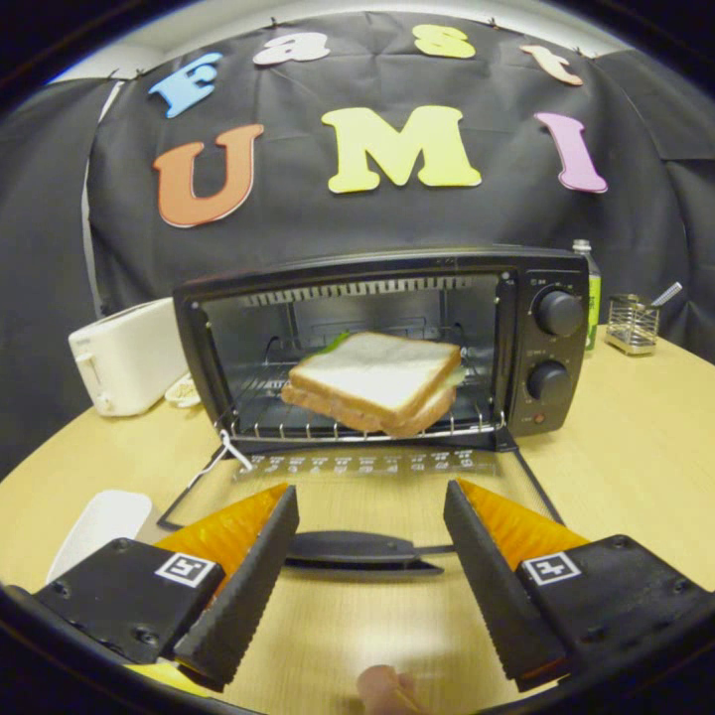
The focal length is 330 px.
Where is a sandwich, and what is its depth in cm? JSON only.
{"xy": [380, 380], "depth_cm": 23.3}
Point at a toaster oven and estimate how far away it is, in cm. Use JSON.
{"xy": [447, 311], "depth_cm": 43.0}
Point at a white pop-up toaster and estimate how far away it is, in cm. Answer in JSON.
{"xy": [129, 354], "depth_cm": 37.0}
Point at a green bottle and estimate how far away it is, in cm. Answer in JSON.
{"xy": [579, 244], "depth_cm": 38.2}
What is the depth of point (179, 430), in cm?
36.0
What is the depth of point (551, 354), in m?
0.23
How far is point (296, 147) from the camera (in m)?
0.56
